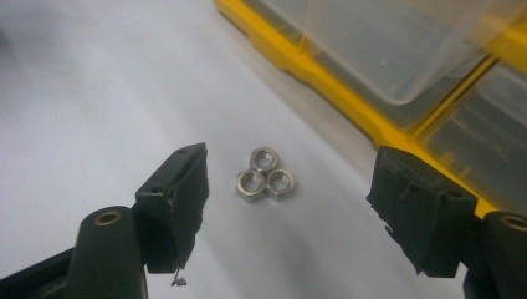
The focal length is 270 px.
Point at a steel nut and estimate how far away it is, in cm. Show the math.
Location: (280, 180)
Edge pixels: (280, 170), (280, 198)
Span in the image = 198 - 170 = 28 px
Physical span: about 2.2 cm
Distance from the camera = focal length * physical span / span in the image = 270 * 2.2 / 28 = 21.2 cm
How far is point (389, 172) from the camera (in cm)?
8.6
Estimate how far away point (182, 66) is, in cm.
26.6
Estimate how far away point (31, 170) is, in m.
0.202
